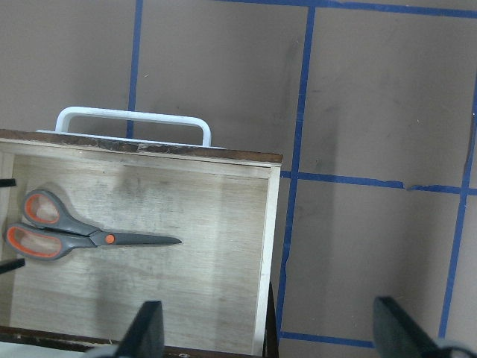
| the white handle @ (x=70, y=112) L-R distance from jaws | 19.7 centimetres to the left |
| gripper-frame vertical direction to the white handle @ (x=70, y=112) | up |
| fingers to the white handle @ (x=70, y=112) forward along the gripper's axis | 22.6 centimetres |
